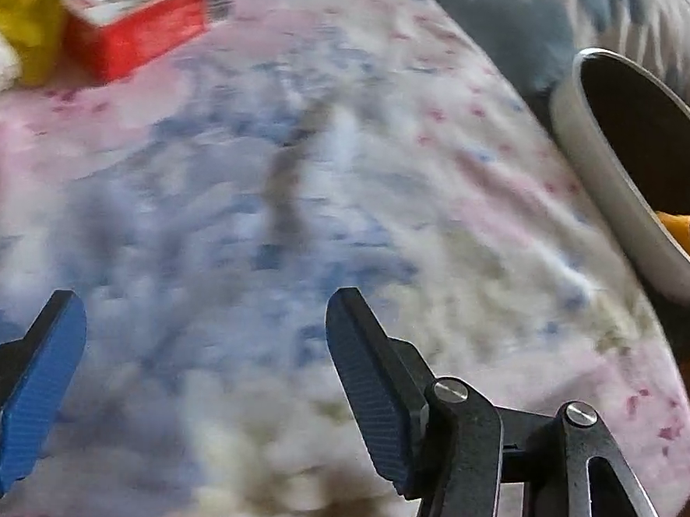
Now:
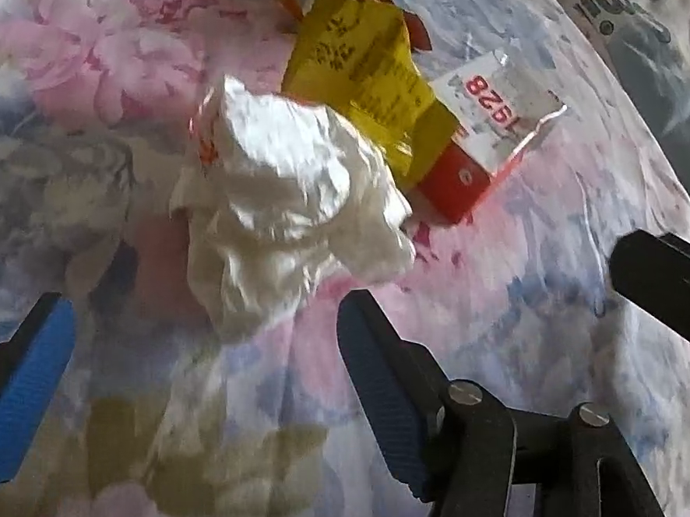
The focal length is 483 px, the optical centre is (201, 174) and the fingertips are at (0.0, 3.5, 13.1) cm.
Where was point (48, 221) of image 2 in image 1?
out of view
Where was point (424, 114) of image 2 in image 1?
out of view
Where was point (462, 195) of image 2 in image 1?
[92, 53]
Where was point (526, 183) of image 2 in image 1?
[208, 45]
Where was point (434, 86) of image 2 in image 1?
out of view
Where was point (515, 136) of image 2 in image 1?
out of view
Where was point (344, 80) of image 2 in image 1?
out of view
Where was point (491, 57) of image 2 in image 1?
out of view
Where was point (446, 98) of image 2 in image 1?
out of view
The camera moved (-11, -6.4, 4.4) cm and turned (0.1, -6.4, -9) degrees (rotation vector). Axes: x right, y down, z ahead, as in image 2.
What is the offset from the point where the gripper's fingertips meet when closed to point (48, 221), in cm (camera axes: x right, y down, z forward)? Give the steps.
In image 1: out of view, so can't triangulate
Depth: about 15.9 cm
Right of the camera: about -5.2 cm
Down from the camera: about 1.6 cm
Offset = (right, down, depth) - fingertips = (-5.2, 1.6, 15.9) - (0.0, 3.5, 13.1) = (-5.2, -1.9, 2.8) cm
Would closing now pinch that exact spot? no
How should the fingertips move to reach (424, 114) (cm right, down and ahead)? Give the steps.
In image 1: out of view, so can't triangulate
Depth: about 14.9 cm
Right of the camera: about 7.5 cm
Down from the camera: about -2.0 cm
Offset = (right, down, depth) - fingertips = (7.5, -2.0, 14.9) - (0.0, 3.5, 13.1) = (7.5, -5.5, 1.8) cm
Would closing now pinch that exact spot? no
